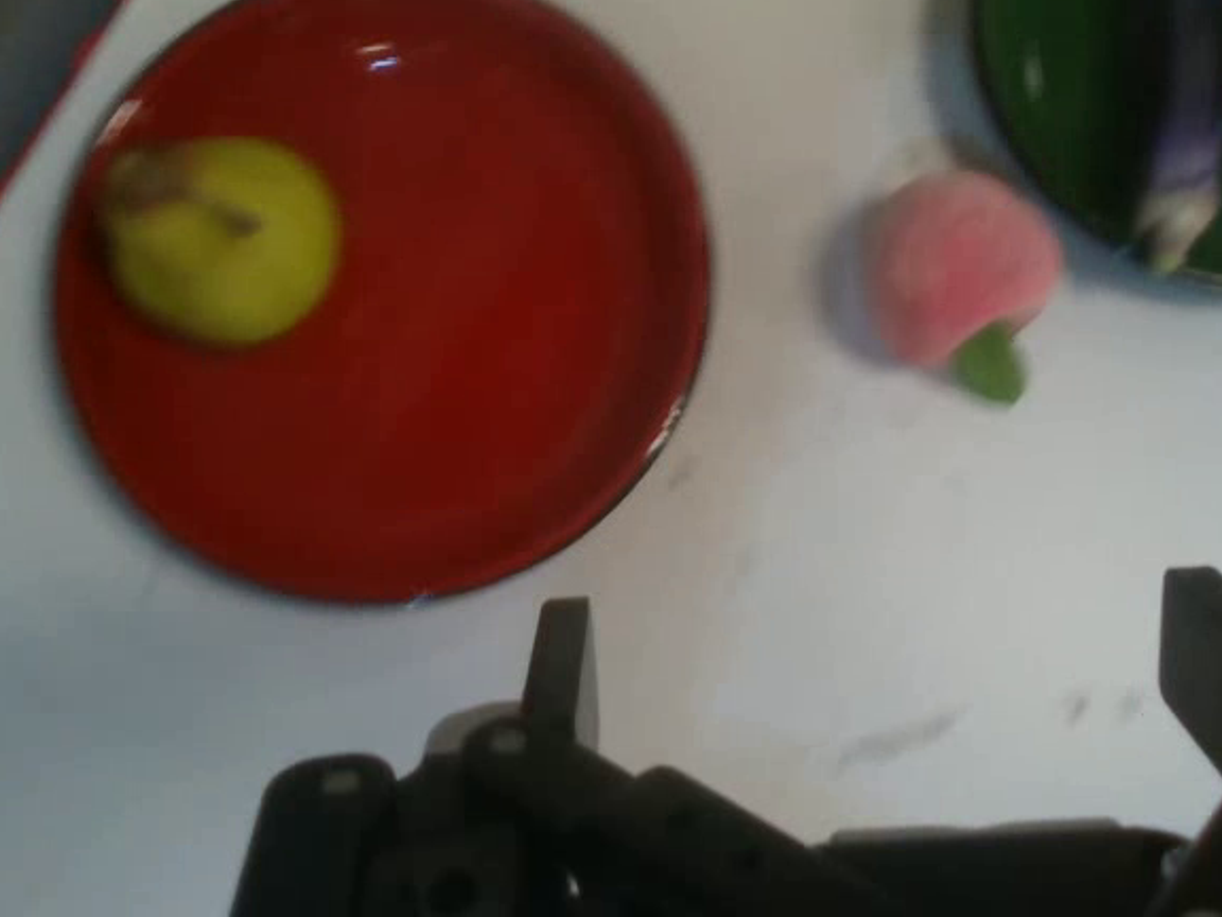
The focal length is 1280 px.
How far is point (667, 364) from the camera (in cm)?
49.3
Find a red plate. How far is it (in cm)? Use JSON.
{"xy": [444, 387], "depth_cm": 49.7}
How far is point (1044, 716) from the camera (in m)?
0.503
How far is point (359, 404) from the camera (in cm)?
49.3
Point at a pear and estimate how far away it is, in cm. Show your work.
Location: (223, 236)
Edge pixels: (104, 250), (339, 237)
Span in pixels = sqrt((339 - 104)^2 + (250 - 237)^2) = 235 px
Physical span: about 8.3 cm
Depth = focal length * physical span / span in pixels = 1280 * 8.3 / 235 = 45.2 cm
